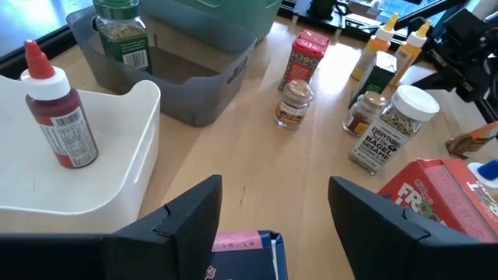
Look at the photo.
Q: Does dragging the white-capped jar seen at [412, 108] leftward take it away from the middle of the image?
A: no
Q: If a left-to-right scan line sweeps across the photo, does it pass the gripper after or before the white-capped jar seen at [412, 108]?
A: before
